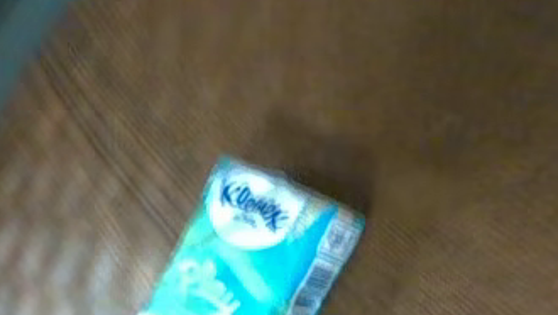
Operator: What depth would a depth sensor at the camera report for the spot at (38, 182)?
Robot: 295 millimeters
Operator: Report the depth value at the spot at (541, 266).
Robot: 158 millimeters
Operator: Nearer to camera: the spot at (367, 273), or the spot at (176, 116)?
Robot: the spot at (367, 273)
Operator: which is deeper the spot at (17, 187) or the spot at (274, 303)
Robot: the spot at (17, 187)
